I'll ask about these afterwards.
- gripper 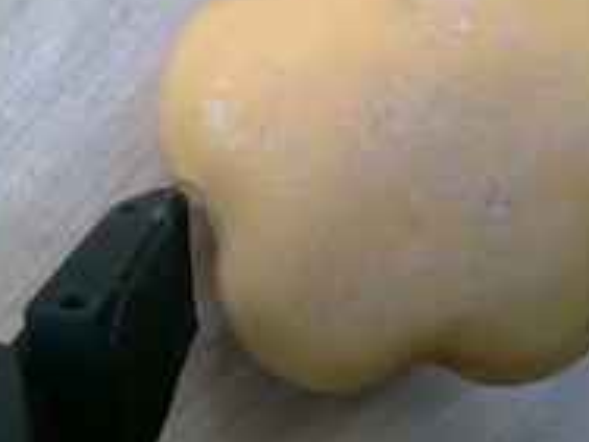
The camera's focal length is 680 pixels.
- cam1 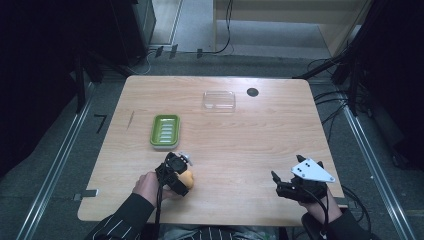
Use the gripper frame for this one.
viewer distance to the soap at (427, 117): 2.9 inches.
